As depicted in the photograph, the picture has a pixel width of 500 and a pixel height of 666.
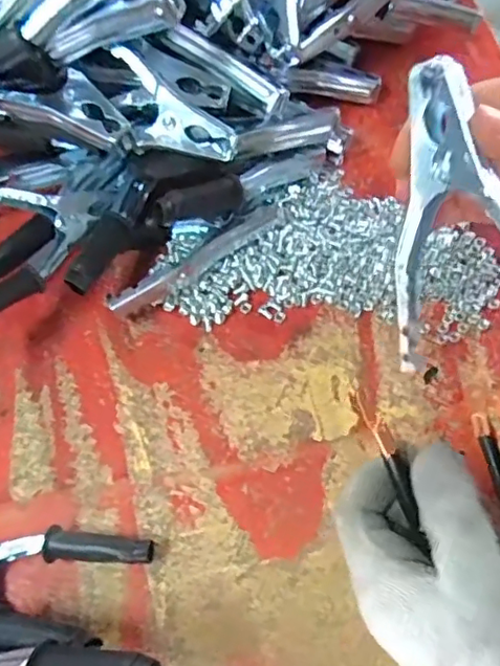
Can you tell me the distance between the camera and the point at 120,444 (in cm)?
38.9

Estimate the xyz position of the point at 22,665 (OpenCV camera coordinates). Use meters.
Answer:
(-0.106, 0.156, 0.273)

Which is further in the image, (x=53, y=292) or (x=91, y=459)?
(x=53, y=292)

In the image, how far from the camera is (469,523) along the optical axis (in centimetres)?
24.3

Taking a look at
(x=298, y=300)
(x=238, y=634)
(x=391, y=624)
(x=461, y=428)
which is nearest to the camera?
(x=391, y=624)

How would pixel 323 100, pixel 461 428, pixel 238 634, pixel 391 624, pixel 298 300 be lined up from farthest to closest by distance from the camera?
1. pixel 323 100
2. pixel 298 300
3. pixel 461 428
4. pixel 238 634
5. pixel 391 624

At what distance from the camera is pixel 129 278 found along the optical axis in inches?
17.76

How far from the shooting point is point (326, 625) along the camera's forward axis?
1.069 ft

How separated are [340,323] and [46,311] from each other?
0.694 feet

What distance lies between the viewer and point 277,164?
450 millimetres

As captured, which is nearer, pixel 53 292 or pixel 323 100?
pixel 53 292

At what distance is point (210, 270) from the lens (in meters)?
0.43

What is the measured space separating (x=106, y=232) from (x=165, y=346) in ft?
0.30

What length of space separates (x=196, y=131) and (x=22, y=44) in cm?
10.9

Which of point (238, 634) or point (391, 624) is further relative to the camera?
point (238, 634)

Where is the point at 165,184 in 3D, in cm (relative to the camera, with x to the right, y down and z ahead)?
(-6.0, -10.4, 43.8)

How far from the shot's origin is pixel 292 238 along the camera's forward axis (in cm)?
43.4

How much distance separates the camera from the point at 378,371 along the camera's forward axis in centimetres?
39.6

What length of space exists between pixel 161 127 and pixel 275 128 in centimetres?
8.2

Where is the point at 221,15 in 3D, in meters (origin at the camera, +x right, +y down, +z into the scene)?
(-0.017, -0.197, 0.389)

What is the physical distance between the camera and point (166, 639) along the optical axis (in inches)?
13.09

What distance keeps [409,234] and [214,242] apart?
18.6cm

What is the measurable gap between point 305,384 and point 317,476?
0.206ft
